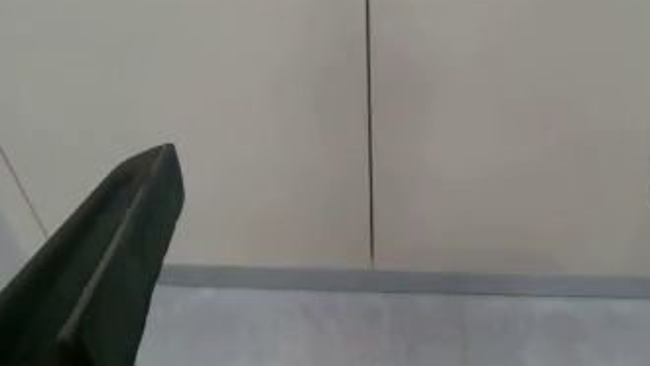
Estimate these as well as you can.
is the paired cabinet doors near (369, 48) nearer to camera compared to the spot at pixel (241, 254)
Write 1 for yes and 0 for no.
1
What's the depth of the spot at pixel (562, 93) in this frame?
21.4 in.
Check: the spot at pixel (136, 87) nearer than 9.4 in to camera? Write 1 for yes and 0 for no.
0
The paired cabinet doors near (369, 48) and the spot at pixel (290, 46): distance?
2.6 in.
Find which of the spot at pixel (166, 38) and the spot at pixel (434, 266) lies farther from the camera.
The spot at pixel (434, 266).
